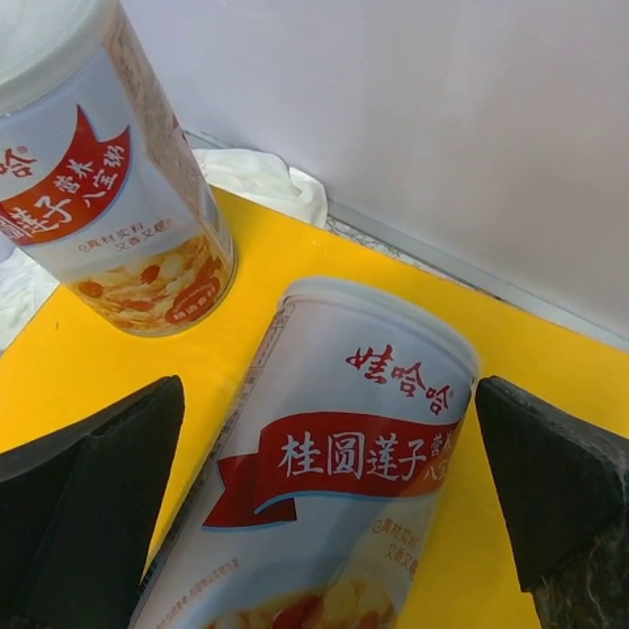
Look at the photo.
the can @ <42, 117> horizontal side vs hand: left
